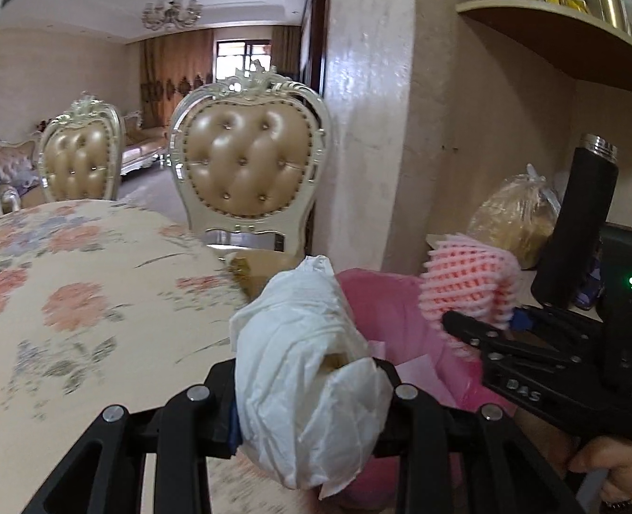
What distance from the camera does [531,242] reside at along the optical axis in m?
0.320

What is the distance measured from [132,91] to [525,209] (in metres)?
6.123

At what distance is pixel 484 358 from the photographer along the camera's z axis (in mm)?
138

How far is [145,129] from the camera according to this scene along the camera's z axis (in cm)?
451.4

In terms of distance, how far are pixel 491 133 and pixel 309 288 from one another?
410 mm

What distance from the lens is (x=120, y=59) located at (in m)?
3.414

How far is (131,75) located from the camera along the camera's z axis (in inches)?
152.03

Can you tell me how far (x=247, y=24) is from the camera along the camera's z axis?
3.563 meters

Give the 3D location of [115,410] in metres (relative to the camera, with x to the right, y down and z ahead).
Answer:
(-0.058, 0.044, 0.061)

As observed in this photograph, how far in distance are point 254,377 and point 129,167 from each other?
4307mm

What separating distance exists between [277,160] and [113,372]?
2.562 ft

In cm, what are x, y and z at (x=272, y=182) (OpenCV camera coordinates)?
(-13.4, -23.3, 88.8)

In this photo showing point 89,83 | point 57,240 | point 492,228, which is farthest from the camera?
point 89,83

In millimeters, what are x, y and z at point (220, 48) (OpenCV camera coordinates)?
(-1654, -3752, 4023)

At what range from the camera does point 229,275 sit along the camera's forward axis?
13.32 inches

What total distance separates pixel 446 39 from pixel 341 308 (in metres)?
0.414

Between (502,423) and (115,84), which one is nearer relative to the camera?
(502,423)

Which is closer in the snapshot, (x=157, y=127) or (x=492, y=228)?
(x=492, y=228)

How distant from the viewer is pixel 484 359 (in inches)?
5.38

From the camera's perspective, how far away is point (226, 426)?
0.067 metres

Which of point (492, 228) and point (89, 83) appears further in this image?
point (89, 83)

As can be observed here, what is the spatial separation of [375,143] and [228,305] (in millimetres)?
397

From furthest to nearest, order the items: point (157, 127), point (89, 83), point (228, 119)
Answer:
point (157, 127), point (89, 83), point (228, 119)
